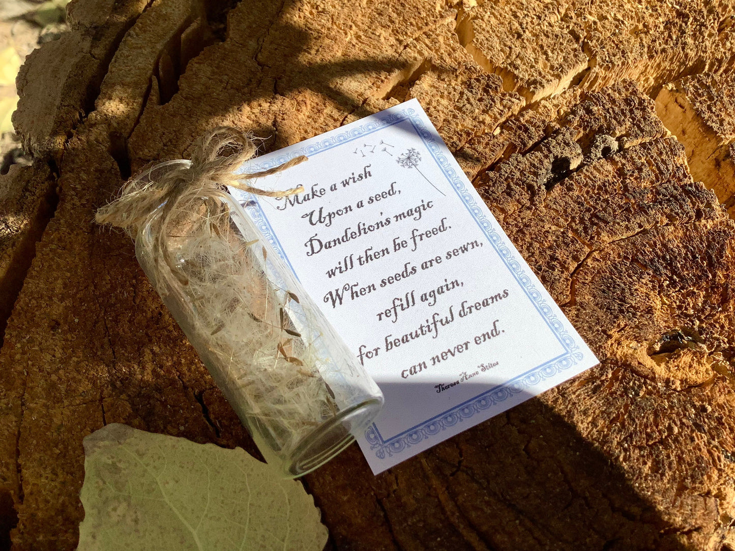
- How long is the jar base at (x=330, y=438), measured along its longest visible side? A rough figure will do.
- approximately 2 cm
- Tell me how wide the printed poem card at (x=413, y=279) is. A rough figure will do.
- approximately 4 cm
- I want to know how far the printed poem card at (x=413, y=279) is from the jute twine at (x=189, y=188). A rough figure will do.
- approximately 5 cm
